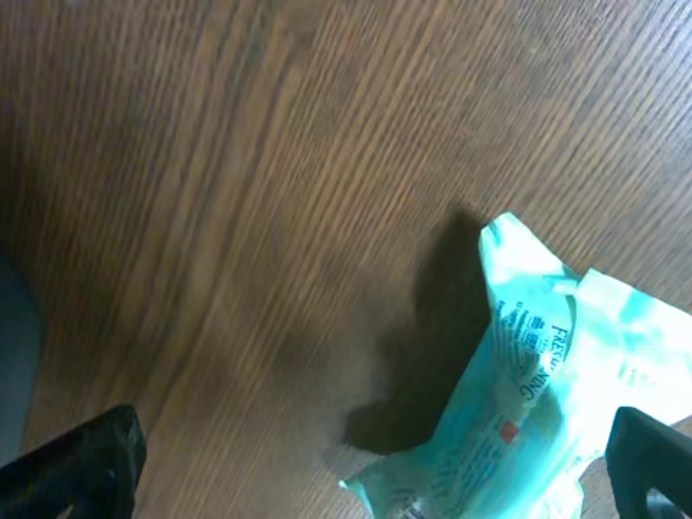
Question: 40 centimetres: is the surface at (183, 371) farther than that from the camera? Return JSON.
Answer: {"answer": false}

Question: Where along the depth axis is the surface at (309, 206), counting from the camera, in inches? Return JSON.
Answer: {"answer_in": 6}

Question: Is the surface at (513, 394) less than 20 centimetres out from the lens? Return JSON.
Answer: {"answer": true}

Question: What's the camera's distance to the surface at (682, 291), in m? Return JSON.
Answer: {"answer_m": 0.13}

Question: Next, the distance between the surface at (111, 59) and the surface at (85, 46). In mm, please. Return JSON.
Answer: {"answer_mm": 8}

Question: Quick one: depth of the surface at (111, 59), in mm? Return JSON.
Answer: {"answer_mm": 134}

